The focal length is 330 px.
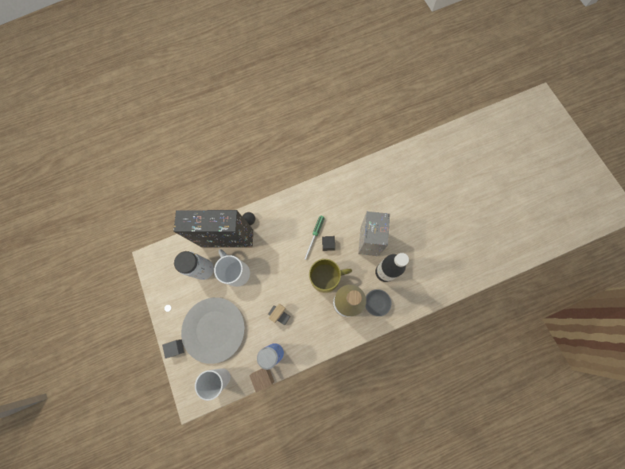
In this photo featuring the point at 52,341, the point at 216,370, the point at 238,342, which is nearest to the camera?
the point at 216,370

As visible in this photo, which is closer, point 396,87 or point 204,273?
point 204,273

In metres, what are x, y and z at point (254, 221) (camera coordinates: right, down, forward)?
(-0.183, -0.041, 1.032)

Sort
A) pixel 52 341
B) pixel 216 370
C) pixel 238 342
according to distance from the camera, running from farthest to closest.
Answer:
1. pixel 52 341
2. pixel 238 342
3. pixel 216 370

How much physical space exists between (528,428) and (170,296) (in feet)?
6.154

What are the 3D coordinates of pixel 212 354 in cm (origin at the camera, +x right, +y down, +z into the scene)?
(-28.7, 34.5, 95.6)

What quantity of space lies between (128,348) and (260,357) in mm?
1437

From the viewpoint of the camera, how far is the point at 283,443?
5.718 ft

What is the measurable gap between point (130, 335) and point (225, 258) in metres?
1.339

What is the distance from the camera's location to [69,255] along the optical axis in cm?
203.3

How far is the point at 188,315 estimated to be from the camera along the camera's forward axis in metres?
0.981

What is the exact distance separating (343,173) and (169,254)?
0.609 metres

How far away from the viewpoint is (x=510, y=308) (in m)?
1.864

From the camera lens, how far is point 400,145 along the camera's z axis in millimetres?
1105

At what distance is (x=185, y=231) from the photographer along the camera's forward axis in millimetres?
847

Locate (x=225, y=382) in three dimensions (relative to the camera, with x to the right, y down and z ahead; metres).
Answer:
(-0.230, 0.390, 0.879)

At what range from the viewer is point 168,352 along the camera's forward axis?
3.064ft

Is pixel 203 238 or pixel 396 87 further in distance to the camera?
pixel 396 87

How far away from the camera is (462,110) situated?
2.172 meters

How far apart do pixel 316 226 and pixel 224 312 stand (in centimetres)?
37.5

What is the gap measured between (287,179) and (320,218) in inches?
44.21

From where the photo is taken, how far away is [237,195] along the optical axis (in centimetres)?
208.8
